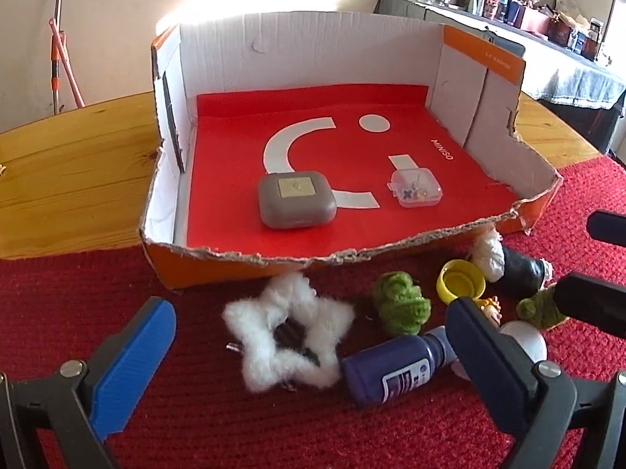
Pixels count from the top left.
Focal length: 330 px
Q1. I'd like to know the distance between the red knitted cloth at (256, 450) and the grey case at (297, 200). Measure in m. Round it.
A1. I get 0.15 m.

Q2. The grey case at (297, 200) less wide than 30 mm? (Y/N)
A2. N

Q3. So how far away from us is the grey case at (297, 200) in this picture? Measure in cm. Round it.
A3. About 21 cm from the camera.

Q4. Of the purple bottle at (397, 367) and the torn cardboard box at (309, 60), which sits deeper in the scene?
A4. It would be the torn cardboard box.

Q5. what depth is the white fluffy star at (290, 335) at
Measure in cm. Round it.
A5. Roughly 16 cm.

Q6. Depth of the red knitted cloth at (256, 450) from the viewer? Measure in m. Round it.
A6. Roughly 0.12 m from the viewpoint.

